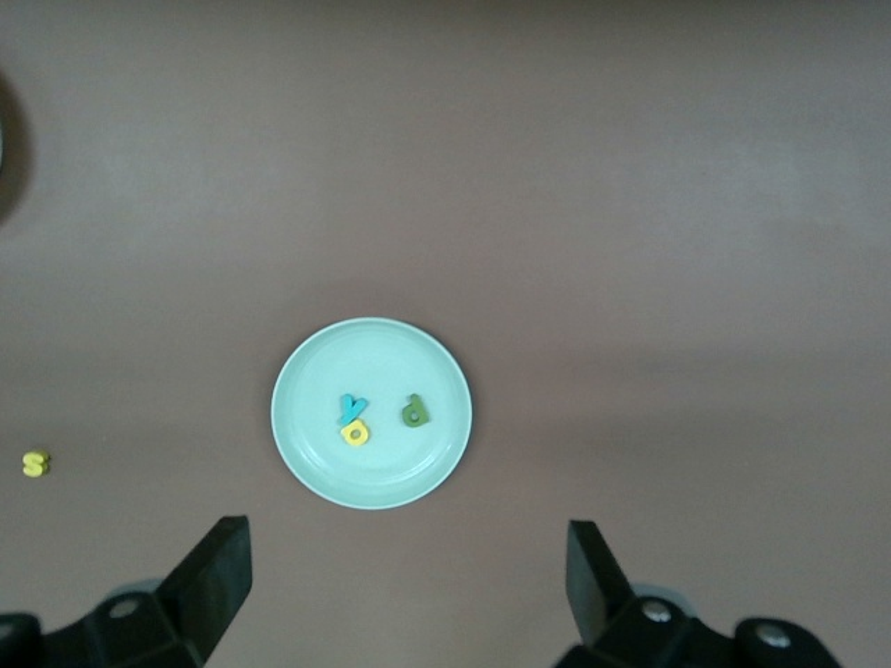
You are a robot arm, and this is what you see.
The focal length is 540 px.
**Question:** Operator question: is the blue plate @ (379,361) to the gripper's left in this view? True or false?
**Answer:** True

